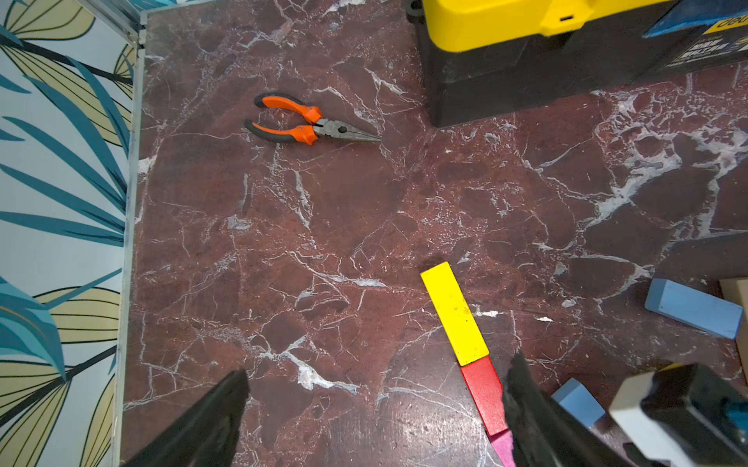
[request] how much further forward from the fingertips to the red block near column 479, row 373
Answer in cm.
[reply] 10.1 centimeters
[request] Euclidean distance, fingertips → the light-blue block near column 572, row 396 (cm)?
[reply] 24.4 centimeters
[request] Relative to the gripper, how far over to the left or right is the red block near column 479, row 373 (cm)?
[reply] Right by 9.9 centimeters
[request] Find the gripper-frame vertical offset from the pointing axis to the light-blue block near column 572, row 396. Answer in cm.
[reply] Down by 14.1 centimeters
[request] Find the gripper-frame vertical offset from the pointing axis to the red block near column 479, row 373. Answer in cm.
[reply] Down by 13.4 centimeters
